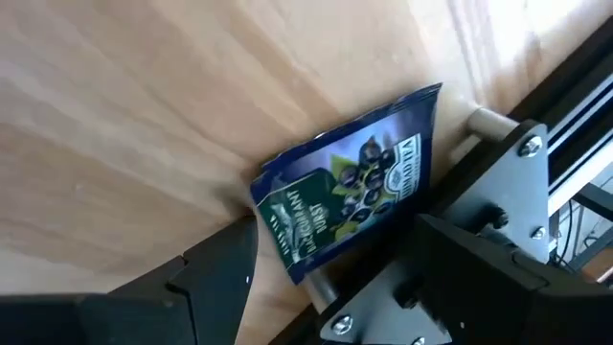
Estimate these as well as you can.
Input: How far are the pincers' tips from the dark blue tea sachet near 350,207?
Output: 0.4 inches
